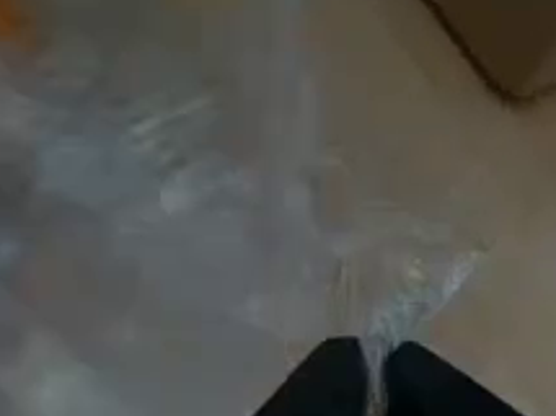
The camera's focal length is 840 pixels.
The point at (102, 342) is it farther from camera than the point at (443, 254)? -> No.
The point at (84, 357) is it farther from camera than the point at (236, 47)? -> No.
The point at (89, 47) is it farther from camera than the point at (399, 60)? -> No.
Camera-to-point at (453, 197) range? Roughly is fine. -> 12 inches.
